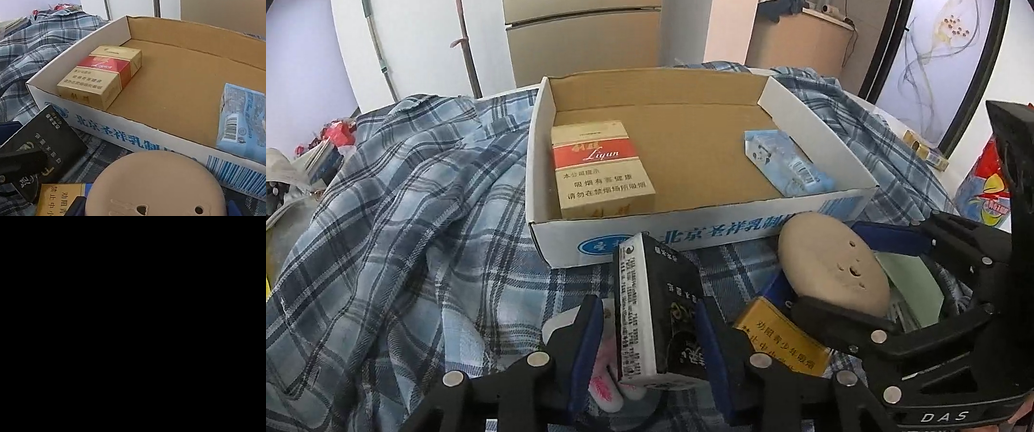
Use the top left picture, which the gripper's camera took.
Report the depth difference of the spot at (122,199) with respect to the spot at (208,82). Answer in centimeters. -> roughly -11.7 cm
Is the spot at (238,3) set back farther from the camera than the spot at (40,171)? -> yes
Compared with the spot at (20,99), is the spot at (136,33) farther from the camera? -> yes
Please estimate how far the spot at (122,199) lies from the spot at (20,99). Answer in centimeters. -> roughly 20.9 cm
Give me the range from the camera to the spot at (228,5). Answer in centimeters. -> roughly 81.7 cm
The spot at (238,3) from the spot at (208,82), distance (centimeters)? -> roughly 82.0 cm
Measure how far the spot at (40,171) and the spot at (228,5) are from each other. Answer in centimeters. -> roughly 98.3 cm
